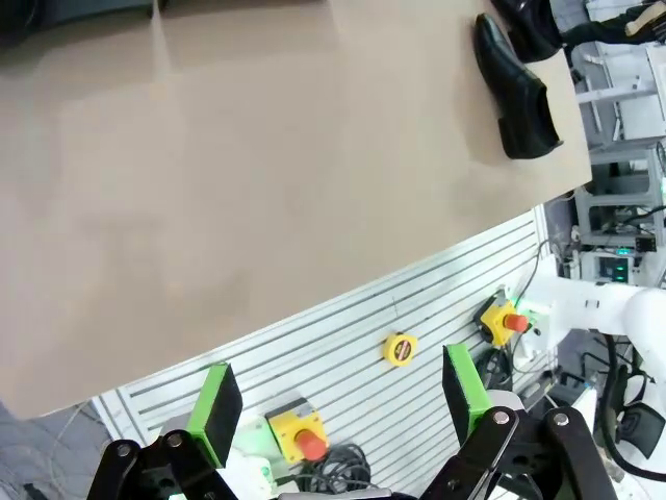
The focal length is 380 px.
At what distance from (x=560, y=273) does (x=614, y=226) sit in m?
0.58

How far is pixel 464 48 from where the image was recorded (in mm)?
549

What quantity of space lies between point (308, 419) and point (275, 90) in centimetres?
46.6

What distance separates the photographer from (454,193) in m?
0.55

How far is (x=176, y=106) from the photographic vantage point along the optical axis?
0.36 metres

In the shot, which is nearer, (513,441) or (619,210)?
(513,441)

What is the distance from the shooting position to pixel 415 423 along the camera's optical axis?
73.0 cm

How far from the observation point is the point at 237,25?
378 millimetres

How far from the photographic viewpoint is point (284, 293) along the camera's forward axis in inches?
16.90

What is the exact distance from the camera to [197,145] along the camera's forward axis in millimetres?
371

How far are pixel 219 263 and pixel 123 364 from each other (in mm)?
153

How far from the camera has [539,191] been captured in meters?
0.66

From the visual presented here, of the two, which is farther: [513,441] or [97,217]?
[97,217]

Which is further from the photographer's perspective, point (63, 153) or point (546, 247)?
point (546, 247)

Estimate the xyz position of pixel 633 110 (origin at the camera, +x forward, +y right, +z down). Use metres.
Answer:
(2.618, 2.839, -1.384)

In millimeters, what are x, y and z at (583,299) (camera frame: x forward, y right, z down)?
(704, 541, 95)

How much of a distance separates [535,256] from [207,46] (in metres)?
0.86
